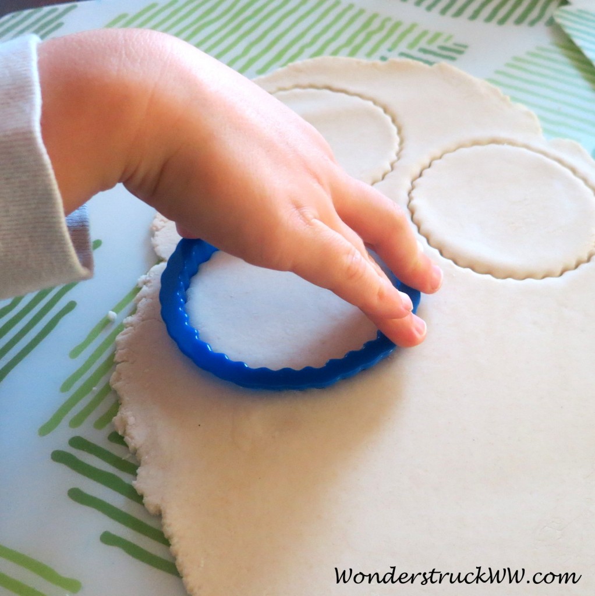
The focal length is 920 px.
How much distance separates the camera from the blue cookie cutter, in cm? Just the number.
28.8
